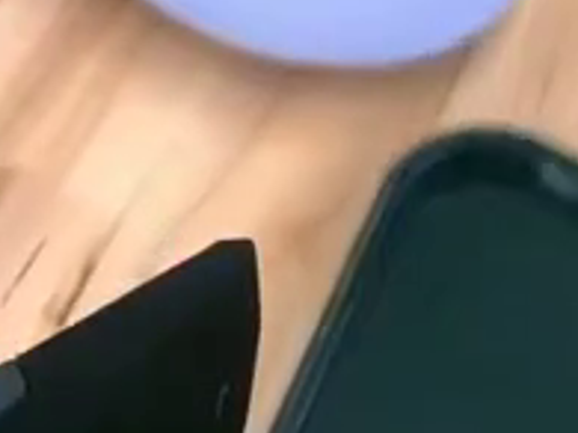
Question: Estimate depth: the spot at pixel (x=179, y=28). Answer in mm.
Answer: About 444 mm.

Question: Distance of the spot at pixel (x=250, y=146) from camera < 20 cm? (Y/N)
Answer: N

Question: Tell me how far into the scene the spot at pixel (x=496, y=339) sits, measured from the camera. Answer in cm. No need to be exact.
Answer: 42 cm.

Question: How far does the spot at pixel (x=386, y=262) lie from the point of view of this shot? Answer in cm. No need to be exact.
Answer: The spot at pixel (x=386, y=262) sits about 41 cm away.

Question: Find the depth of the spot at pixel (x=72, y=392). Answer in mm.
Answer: Looks like 73 mm.

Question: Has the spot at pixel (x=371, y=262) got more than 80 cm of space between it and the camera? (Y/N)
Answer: N

